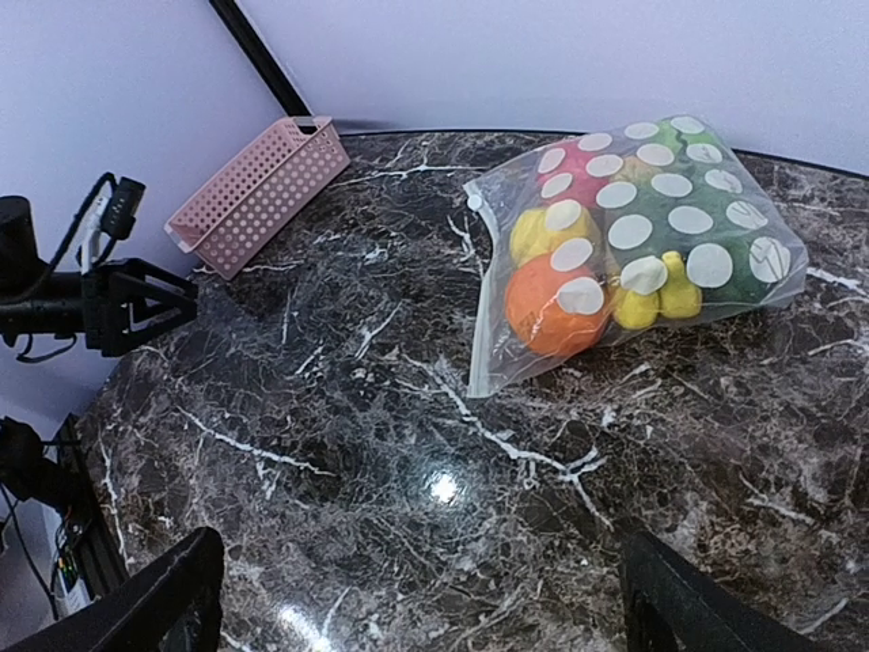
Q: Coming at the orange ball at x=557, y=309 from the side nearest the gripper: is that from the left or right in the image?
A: left
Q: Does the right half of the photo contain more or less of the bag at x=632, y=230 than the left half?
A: more
